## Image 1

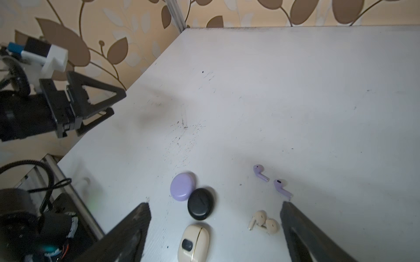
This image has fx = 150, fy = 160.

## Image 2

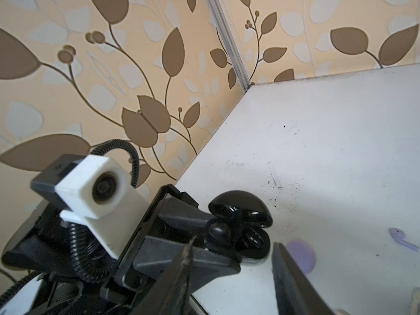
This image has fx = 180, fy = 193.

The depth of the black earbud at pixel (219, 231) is 0.13 m.
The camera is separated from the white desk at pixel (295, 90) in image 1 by 0.35 m.
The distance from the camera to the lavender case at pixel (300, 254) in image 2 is 0.28 m.
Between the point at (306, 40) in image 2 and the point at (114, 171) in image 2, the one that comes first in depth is the point at (114, 171) in image 2.
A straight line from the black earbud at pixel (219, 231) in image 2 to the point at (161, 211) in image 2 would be 0.07 m long.
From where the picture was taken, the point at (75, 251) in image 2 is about 0.16 m away.
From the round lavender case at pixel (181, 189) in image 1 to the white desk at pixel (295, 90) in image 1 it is 0.32 m.
